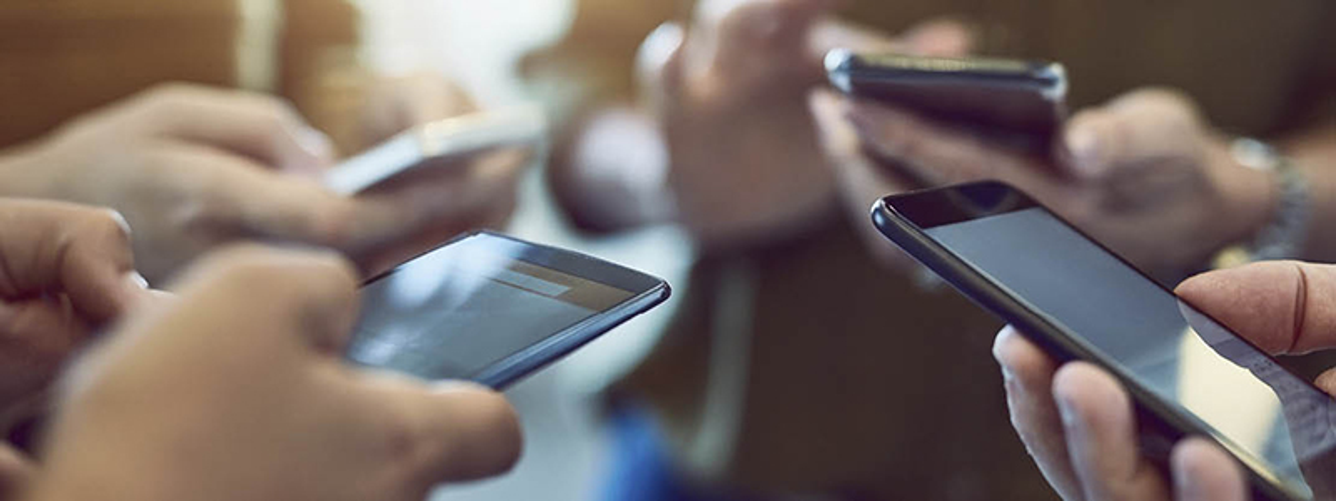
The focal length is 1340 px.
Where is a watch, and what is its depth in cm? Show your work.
Location: (1286, 207)
Opposite edges: (1263, 142), (1290, 258)
Apparent span = √((1290 - 1263)² + (258 - 142)²) = 119 px
True span ≈ 5.8 cm
Distance from the camera = focal length × true span / apparent span = 1340 × 5.8 / 119 = 65.3 cm
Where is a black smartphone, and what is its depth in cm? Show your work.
Location: (495, 309)
Opposite edges: (354, 329), (665, 286)
Apparent span = √((665 - 354)² + (329 - 286)²) = 314 px
True span ≈ 9.0 cm
Distance from the camera = focal length × true span / apparent span = 1340 × 9.0 / 314 = 38.4 cm
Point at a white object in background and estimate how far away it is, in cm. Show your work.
Location: (438, 146)
Opposite edges: (324, 179), (543, 116)
Apparent span = √((543 - 324)² + (179 - 116)²) = 228 px
True span ≈ 10.3 cm
Distance from the camera = focal length × true span / apparent span = 1340 × 10.3 / 228 = 60.5 cm
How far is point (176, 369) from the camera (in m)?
0.304
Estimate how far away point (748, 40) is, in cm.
63.9
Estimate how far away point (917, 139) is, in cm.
56.1
